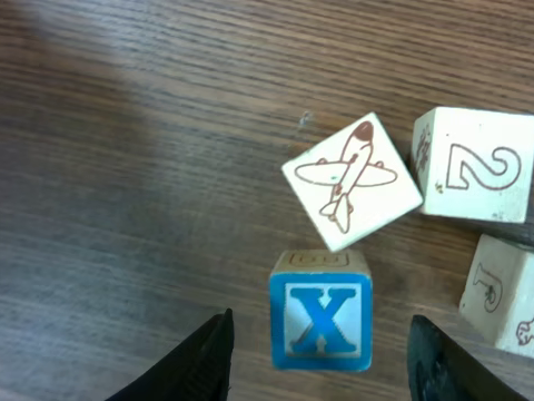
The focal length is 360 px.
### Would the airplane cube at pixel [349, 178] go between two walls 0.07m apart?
Yes

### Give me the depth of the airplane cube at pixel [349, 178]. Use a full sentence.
Measured from the camera, the airplane cube at pixel [349, 178] is 0.101m away.

